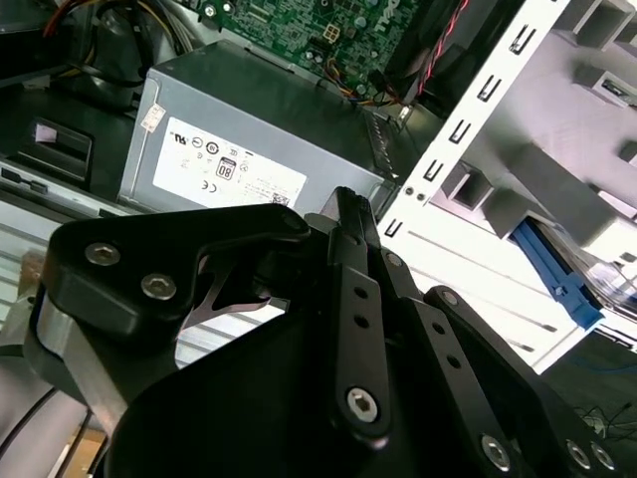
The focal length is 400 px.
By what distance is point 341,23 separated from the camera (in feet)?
0.974

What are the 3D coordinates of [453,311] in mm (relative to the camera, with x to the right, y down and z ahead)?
(39, 21, 112)

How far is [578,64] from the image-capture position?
31.7 cm

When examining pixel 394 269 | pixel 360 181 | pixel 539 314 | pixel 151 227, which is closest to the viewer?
pixel 151 227

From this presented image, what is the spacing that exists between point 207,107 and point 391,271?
0.135 m

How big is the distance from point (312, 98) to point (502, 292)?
0.321 metres

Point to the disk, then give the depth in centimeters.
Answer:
(557, 274), 29.8 centimeters

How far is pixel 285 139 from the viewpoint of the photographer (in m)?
0.206

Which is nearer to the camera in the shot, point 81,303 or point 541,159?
point 81,303

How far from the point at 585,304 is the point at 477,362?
0.694ft

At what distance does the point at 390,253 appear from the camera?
0.428 ft

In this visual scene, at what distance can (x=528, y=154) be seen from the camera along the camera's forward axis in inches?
13.90

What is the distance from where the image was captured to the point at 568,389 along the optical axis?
5.893 feet

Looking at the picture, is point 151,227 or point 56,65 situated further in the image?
point 56,65

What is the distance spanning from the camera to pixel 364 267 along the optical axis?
110mm

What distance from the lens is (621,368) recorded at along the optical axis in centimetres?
170.4

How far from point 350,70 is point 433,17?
11.4cm

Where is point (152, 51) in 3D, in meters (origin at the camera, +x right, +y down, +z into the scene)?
(-0.135, -0.152, 0.319)
